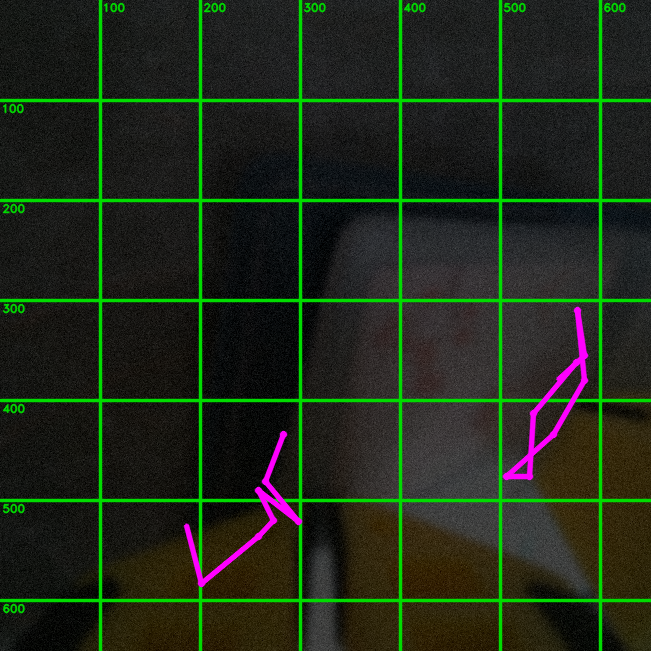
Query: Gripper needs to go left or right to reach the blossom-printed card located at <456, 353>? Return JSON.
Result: {"answer": "right"}
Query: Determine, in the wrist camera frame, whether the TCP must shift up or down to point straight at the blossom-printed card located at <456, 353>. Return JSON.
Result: {"answer": "up"}
